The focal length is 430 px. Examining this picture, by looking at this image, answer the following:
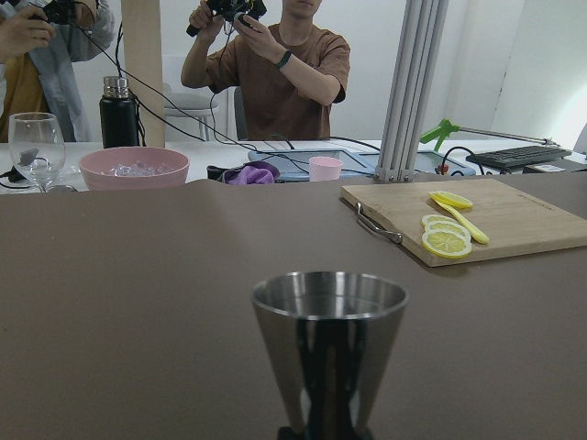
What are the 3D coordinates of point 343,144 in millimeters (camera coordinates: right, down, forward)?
(164, -259, 1414)

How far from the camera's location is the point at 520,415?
31.4 centimetres

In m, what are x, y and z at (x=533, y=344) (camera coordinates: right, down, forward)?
(0.220, 0.112, 0.392)

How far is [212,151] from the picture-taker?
1247 mm

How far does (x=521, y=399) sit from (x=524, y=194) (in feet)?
1.662

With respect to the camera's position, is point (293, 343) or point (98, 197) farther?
point (98, 197)

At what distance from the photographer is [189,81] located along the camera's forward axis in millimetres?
1519

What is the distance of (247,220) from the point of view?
58.7 centimetres

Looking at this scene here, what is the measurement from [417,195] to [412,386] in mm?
408

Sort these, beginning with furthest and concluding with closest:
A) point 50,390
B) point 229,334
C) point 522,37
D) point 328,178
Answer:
point 522,37, point 328,178, point 229,334, point 50,390

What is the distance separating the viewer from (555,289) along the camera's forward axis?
48.9cm

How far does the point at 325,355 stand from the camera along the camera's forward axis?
136 millimetres

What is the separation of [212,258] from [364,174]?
668mm

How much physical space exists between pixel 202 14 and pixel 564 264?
112.6 cm

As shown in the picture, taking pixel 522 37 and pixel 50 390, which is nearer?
pixel 50 390

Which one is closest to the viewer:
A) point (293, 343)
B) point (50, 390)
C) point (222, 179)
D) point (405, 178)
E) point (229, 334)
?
point (293, 343)

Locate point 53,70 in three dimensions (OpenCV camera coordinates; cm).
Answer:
(-77.1, -49.0, 136.4)

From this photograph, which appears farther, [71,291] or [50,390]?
[71,291]

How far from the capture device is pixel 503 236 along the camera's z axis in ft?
1.870

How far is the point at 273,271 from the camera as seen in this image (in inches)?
18.57

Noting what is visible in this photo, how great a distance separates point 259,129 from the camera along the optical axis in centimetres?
168.2

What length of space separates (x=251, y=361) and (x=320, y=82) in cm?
126.0

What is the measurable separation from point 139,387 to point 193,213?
0.317m
